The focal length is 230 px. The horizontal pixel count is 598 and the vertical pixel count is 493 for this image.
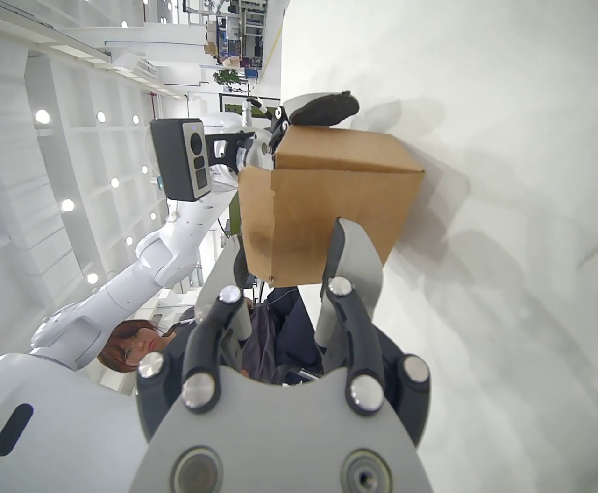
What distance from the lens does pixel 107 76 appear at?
4.407 meters

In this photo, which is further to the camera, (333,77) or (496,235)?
(333,77)

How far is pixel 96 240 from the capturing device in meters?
4.249

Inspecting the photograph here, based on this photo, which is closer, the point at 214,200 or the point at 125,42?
the point at 214,200

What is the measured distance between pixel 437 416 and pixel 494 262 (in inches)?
4.56

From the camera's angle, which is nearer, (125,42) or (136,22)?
(125,42)

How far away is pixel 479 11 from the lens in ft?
0.322

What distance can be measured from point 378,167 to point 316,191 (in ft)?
0.122

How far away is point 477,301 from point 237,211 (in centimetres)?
100.9

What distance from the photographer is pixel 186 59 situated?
4429mm

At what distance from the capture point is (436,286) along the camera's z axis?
0.138m

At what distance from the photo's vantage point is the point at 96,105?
167.18 inches

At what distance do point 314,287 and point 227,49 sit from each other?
5.655 metres

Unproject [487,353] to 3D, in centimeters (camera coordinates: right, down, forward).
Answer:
(10.0, 6.2, 10.5)

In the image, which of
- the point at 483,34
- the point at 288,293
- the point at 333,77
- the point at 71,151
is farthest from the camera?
the point at 71,151

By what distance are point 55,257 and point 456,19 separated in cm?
570.8

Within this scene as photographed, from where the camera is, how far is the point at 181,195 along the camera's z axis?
18.9 cm

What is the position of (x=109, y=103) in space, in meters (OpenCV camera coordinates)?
(-4.051, -2.833, 4.530)

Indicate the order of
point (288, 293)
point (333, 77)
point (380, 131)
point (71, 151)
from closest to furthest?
1. point (380, 131)
2. point (333, 77)
3. point (288, 293)
4. point (71, 151)

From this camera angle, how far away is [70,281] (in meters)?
3.878

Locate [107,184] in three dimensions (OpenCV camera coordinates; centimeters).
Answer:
(-407.0, -106.7, 461.9)

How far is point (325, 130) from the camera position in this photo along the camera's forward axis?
0.164 meters

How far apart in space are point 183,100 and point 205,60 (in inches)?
74.86
